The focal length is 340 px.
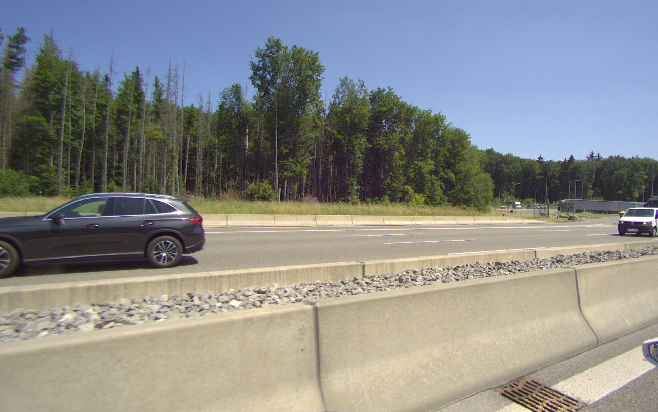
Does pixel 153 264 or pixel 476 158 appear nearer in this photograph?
pixel 153 264

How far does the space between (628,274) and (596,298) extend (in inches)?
43.7

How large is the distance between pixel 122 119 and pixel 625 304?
64650mm

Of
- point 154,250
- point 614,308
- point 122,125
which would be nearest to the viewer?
point 614,308

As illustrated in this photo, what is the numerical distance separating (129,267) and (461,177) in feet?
246

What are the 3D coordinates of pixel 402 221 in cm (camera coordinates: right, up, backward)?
(661, -120, -3155)

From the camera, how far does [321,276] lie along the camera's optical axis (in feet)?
11.6

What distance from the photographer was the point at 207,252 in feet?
27.2

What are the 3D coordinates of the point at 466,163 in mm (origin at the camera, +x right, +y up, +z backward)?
(28992, 9250, -72530)

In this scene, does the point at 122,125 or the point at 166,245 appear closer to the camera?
the point at 166,245

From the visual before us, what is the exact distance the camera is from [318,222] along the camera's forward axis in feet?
88.4

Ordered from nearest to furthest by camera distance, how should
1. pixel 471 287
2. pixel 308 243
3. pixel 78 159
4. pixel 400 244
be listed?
1. pixel 471 287
2. pixel 308 243
3. pixel 400 244
4. pixel 78 159

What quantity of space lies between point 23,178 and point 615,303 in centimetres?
4310

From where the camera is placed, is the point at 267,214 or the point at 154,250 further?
the point at 267,214

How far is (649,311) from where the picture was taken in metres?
4.79

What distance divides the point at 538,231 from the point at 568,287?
21705mm

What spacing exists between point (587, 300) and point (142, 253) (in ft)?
26.4

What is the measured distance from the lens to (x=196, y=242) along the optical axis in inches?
323

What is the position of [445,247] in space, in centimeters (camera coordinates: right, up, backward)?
(425, -139, -1266)

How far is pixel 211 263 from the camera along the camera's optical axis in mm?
8275

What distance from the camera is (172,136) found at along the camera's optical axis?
2426 inches

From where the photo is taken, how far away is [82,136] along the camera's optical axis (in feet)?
202

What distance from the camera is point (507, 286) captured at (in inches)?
133
